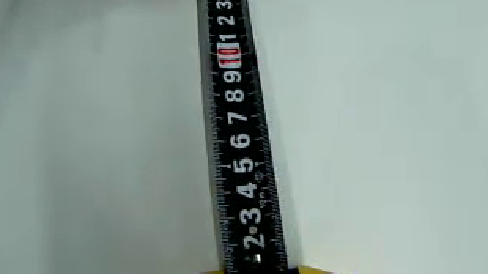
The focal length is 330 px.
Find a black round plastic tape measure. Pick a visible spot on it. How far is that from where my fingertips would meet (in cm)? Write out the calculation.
Where the fingertips would meet: pixel (270, 256), depth ~ 12.5 cm
Black round plastic tape measure: pixel (246, 196), depth ~ 11.5 cm
Forward = object depth - fingertip depth = 11.5 - 12.5 = -1.0 cm
Right of the fingertips ~ -0.9 cm
Down from the fingertips ~ -2.9 cm
Distance = sqrt(forward**2 + right**2 + down**2) = sqrt((-1.0)**2 + (-0.9)**2 + (-2.9)**2) = 3.2 cm
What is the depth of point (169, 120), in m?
0.148
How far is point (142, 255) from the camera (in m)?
0.128
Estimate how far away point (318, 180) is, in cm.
13.6
